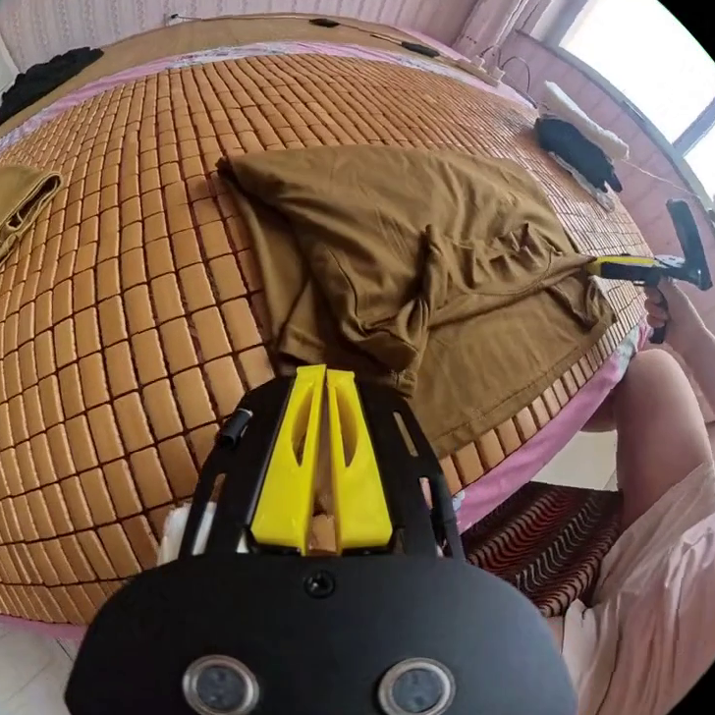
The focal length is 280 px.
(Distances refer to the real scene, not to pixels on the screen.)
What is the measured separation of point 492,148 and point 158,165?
553 millimetres

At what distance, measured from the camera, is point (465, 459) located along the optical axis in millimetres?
206

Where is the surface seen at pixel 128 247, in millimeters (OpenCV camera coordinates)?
(-199, -100, 179)

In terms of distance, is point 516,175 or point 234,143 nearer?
point 234,143

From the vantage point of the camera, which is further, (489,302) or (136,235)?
(489,302)

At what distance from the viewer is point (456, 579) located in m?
0.04

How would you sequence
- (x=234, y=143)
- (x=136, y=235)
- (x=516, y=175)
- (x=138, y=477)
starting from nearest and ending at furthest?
(x=138, y=477) < (x=136, y=235) < (x=234, y=143) < (x=516, y=175)

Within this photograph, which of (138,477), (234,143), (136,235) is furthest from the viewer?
(234,143)

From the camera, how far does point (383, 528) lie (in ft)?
0.20

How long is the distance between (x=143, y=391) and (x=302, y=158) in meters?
0.26

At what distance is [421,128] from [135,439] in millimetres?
547

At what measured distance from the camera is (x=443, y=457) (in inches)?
7.93

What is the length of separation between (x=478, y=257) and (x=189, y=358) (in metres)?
0.29

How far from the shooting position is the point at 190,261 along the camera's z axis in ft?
0.62

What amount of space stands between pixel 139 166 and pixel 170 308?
0.21 meters

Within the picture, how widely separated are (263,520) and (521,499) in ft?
1.85

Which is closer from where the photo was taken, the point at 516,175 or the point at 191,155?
the point at 191,155

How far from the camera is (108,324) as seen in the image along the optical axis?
158 millimetres

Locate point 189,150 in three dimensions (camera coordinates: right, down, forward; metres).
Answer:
(-0.188, -0.243, 0.228)

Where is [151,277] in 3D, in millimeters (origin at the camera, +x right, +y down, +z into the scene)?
(-163, -66, 178)

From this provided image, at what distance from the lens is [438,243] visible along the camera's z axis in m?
0.23

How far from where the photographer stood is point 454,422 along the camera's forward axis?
0.694 feet

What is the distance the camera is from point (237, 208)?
0.22 meters
